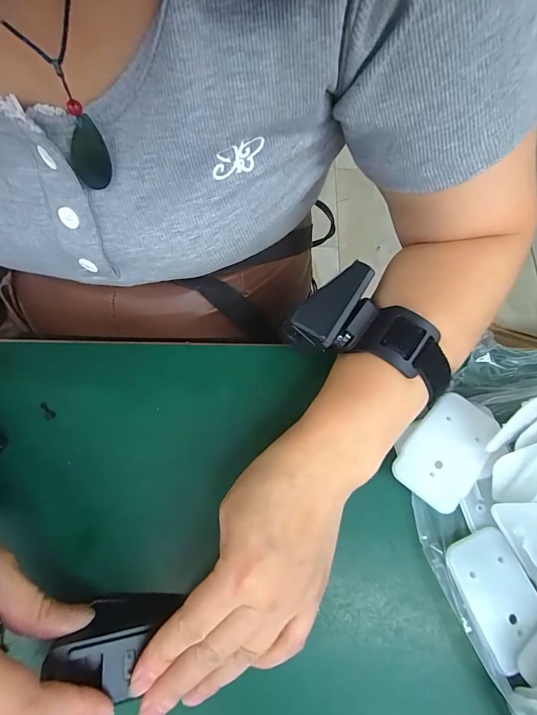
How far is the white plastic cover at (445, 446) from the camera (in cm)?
23.0
